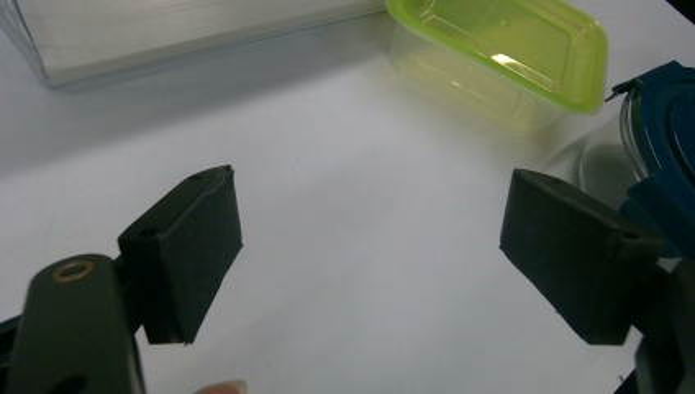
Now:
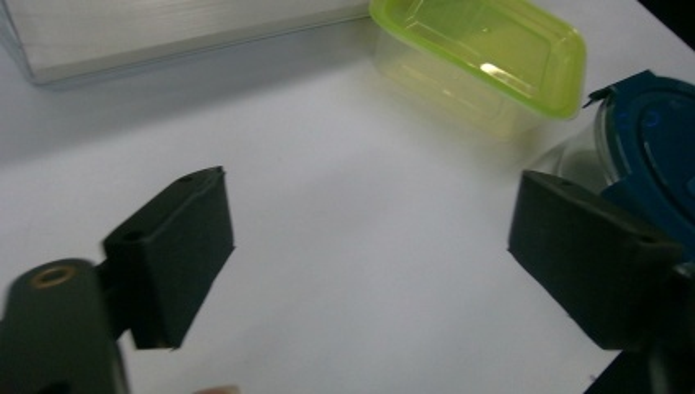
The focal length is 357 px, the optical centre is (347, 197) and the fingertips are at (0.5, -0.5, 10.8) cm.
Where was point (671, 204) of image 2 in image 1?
out of view
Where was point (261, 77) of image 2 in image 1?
[274, 76]
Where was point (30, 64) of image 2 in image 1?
[44, 67]
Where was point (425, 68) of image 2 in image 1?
[441, 63]
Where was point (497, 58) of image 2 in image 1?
[515, 51]
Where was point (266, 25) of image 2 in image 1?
[280, 22]
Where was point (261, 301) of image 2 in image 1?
[270, 296]
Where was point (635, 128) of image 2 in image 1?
[663, 121]
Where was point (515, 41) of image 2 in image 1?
[533, 34]
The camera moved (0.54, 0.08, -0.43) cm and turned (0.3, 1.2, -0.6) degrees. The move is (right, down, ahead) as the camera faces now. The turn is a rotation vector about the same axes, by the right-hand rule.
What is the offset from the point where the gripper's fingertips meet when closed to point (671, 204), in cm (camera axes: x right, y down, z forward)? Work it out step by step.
In image 1: out of view, so can't triangulate
Estimated depth ≈ 18.8 cm
Right of the camera = (x − centre x) × depth / focal length = (671 − 347) × 18.8 / 357 = 17.1 cm
Down from the camera = (y − centre y) × depth / focal length = (204 − 197) × 18.8 / 357 = 0.4 cm
From the fingertips = (right, down, depth) − fingertips = (17.1, 0.4, 18.8) − (0.5, -0.5, 10.8) = (16.6, 0.9, 8.0) cm
Between the fingers? no
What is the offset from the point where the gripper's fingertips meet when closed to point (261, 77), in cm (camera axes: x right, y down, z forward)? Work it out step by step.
In image 1: (274, 76)
Lens distortion: small
With the camera's turn undone = (274, 76) rotated by (-0.3, -1.2, 0.6) degrees = (268, 77)
Parallax in x = 268 − 261 = 7 px, too small to triangulate
Estimated depth ≈ 24.7 cm
Right of the camera = (x − centre x) × depth / focal length = (261 − 347) × 24.7 / 357 = -6.0 cm
Down from the camera = (y − centre y) × depth / focal length = (77 − 197) × 24.7 / 357 = -8.3 cm
From the fingertips = (right, down, depth) − fingertips = (-6.0, -8.3, 24.7) − (0.5, -0.5, 10.8) = (-6.5, -7.8, 13.9) cm
Between the fingers? no
